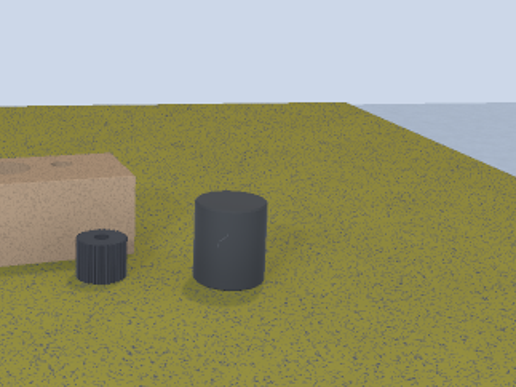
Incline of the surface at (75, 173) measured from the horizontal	1 deg
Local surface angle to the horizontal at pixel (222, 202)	1 deg
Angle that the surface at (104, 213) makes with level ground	90 deg
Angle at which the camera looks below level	16 deg
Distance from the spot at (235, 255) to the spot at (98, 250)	3.0 inches
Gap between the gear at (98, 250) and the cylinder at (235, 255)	1.5 inches
